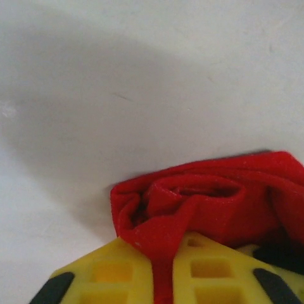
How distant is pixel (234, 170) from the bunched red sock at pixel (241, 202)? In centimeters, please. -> 1.4
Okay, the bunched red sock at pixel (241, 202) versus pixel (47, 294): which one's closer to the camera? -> pixel (47, 294)
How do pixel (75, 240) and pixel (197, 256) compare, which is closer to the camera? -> pixel (197, 256)
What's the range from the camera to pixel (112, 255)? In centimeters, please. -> 7.3
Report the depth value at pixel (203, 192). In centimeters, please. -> 7.9
